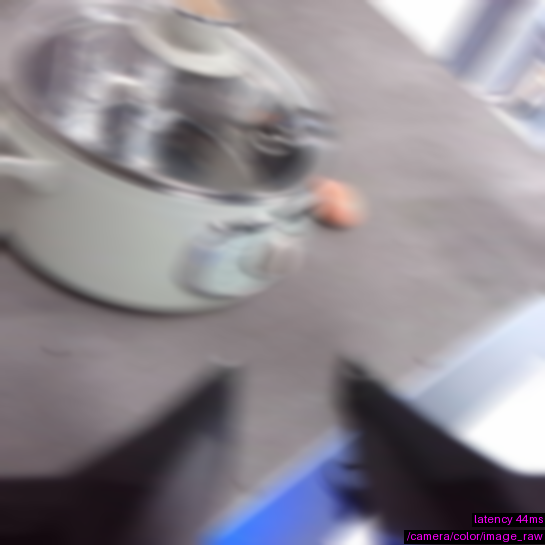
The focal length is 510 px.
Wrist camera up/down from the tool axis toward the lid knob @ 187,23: up
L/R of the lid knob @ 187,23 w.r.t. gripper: left
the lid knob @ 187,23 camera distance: 32.2 centimetres
